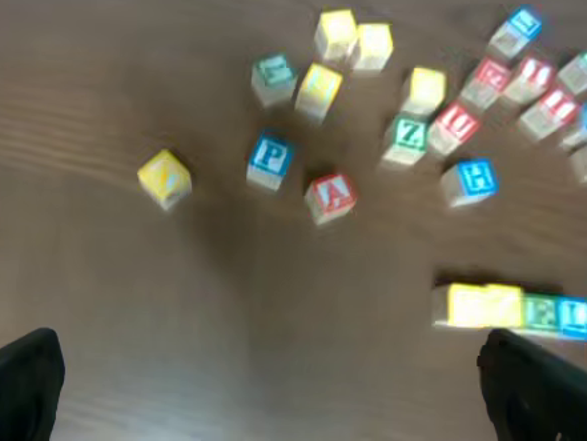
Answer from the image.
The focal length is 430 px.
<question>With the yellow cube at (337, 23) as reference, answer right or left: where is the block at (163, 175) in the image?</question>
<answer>left</answer>
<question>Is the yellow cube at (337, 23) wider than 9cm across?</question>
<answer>nope</answer>
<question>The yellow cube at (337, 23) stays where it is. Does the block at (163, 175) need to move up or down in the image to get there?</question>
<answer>up</answer>
